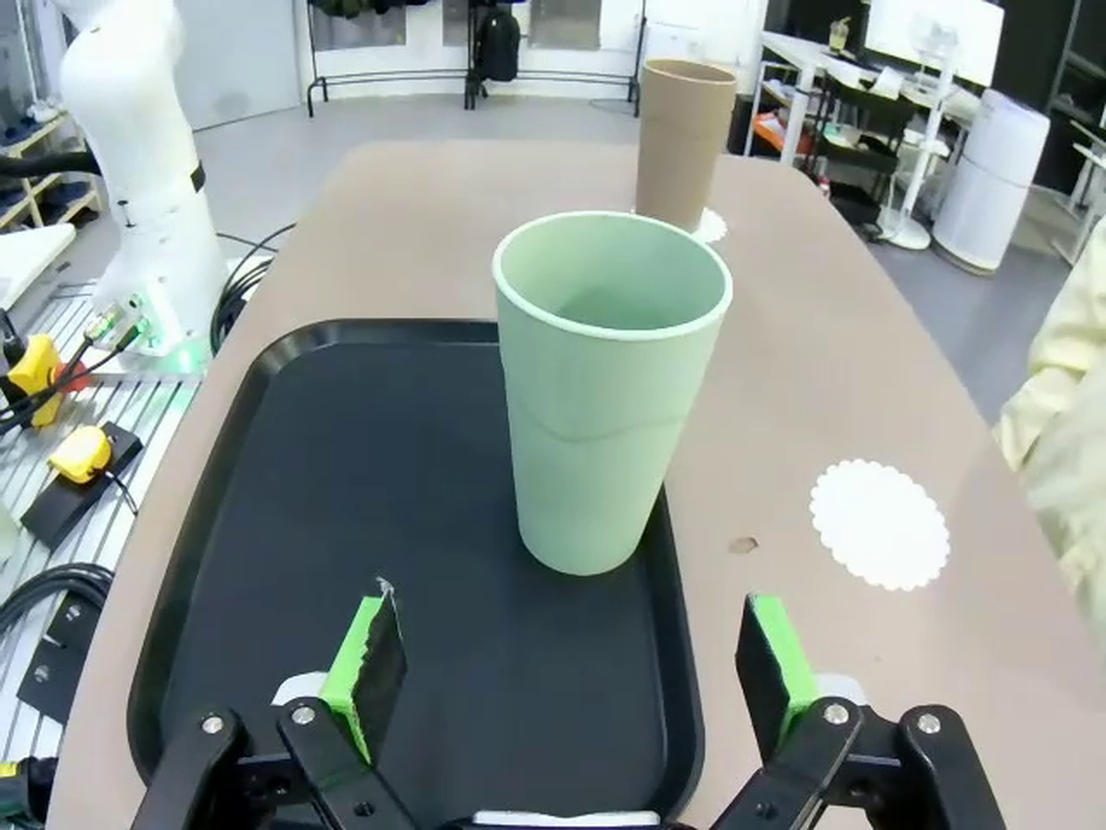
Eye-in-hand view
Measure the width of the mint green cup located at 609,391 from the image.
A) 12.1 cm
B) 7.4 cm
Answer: B) 7.4 cm
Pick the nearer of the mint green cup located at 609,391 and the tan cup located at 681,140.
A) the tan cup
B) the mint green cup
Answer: B) the mint green cup
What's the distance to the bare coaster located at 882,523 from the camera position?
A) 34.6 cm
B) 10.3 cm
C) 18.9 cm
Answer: A) 34.6 cm
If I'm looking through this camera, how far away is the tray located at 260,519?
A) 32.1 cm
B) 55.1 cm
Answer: A) 32.1 cm
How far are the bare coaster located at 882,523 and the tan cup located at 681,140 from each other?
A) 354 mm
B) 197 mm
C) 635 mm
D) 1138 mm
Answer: A) 354 mm
